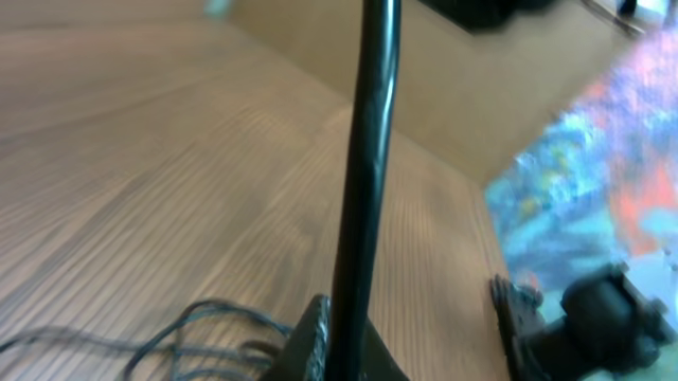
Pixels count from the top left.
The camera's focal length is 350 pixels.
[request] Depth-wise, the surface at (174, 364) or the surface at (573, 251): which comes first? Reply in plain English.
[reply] Comparing the surface at (174, 364) with the surface at (573, 251), the nearer to the camera is the surface at (174, 364).
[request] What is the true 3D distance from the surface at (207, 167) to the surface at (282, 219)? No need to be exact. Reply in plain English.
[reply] Taking depth into account, the surface at (207, 167) and the surface at (282, 219) are 110 mm apart.
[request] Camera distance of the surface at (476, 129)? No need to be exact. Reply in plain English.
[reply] Seen from the camera, the surface at (476, 129) lies at a depth of 846 mm.
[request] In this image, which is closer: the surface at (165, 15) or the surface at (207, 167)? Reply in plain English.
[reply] The nearer to the camera, of the surface at (165, 15) and the surface at (207, 167), is the surface at (207, 167).
